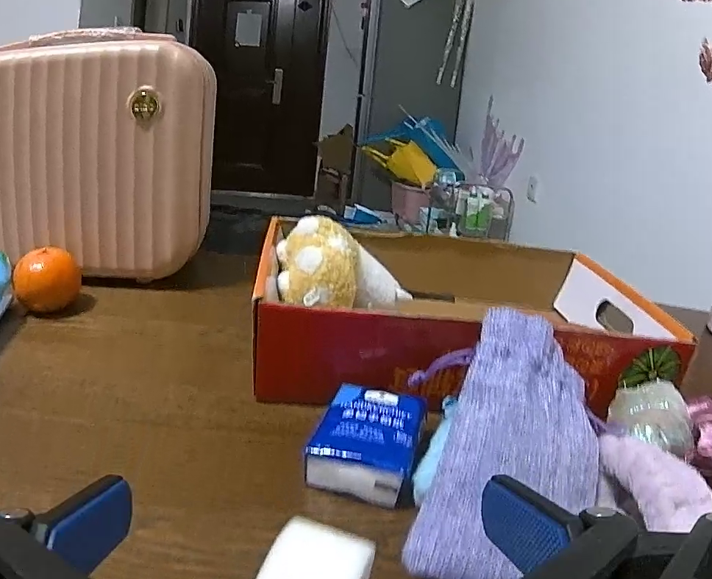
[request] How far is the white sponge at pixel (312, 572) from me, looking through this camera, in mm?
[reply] 152 millimeters
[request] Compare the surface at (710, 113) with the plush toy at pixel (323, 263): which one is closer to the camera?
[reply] the plush toy at pixel (323, 263)
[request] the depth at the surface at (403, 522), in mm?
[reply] 258 millimeters
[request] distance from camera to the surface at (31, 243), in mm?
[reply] 473 millimeters
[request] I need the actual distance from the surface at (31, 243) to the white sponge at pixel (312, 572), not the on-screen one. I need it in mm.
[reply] 462 millimeters
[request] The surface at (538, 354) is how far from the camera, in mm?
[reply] 263 millimeters
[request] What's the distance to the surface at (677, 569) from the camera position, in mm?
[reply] 70 millimeters
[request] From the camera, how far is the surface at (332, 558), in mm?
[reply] 156 millimeters
